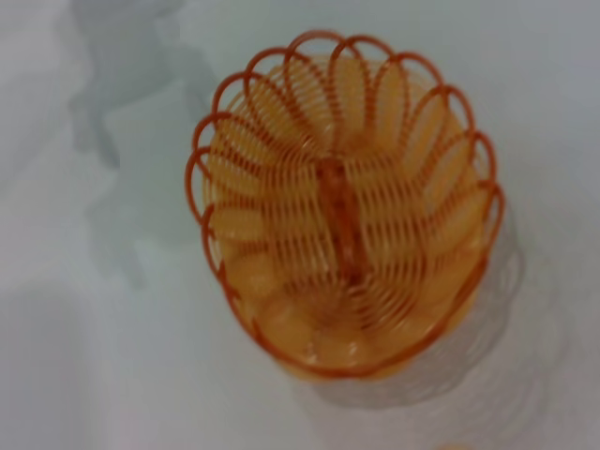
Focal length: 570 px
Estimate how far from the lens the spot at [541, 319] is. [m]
0.268
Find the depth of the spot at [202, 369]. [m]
0.275
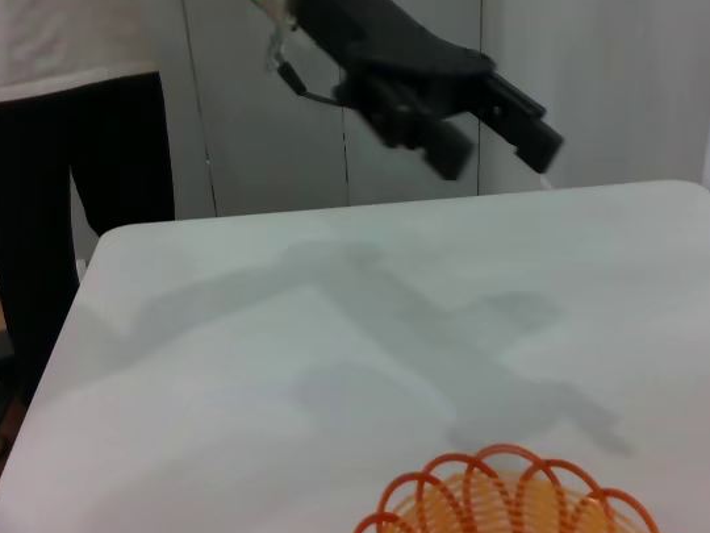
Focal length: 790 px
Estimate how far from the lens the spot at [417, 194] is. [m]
1.806
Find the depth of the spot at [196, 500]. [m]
0.428
